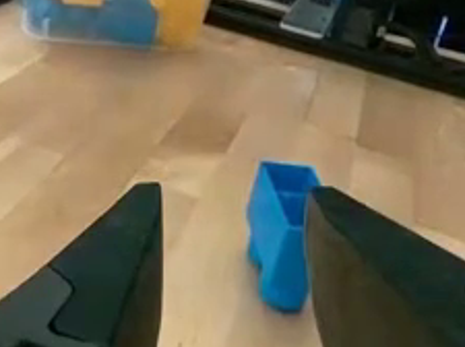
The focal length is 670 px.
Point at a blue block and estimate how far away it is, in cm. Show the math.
Position in the image: (282, 230)
Edges: (271, 309), (287, 161)
Size in the image = sqrt((287 - 271)^2 + (309 - 161)^2) = 149 px
Actual size ≈ 8.2 cm
Depth = focal length * actual size / size in the image = 670 * 8.2 / 149 = 36.9 cm
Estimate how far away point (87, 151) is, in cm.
47.5
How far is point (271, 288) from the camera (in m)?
0.359
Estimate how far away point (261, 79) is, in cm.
65.9
